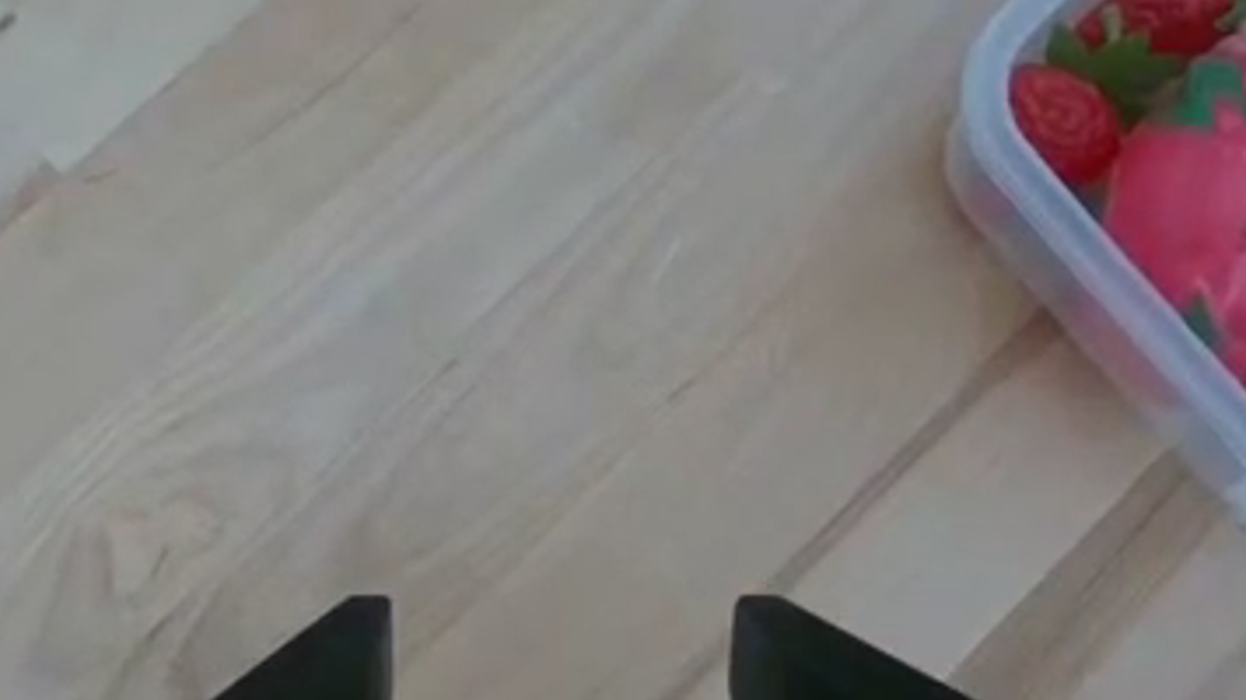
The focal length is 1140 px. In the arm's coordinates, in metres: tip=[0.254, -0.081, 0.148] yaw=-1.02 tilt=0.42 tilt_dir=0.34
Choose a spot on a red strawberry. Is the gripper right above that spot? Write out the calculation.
Red strawberry: pixel (1062, 110)
Spot straight below the gripper: (451, 579)
Error right in the image ≈ 0.133 m
Error up in the image ≈ 0.105 m
Image right, in the arm's axes = (cos(yaw), sin(yaw)) = (cos(-1.02), sin(-1.02)) = (0.523, -0.852)
Image up, in the arm's axes = (-sin(yaw), cos(yaw)) = (0.852, 0.523)
Move = error right * image right + error up * image up = 0.133 * (0.523, -0.852) + 0.105 * (0.852, 0.523) = (0.159, -0.058) m
Goal = tip + move = (0.254, -0.081) + (0.159, -0.058) = (0.413, -0.139) m
Length of the move = sqrt(0.159^2 + (-0.058)^2) = 0.169 m
Lined up (within 0.02 m)? 0.169 >= 0.02, so no
